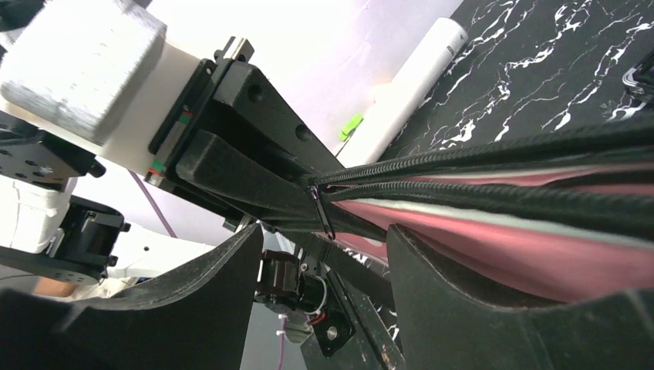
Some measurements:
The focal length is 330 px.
how far till the fingertips are even with the zip slider located at (316, 198)
Measure in centimetres. Leave out the unit. -> 1.9
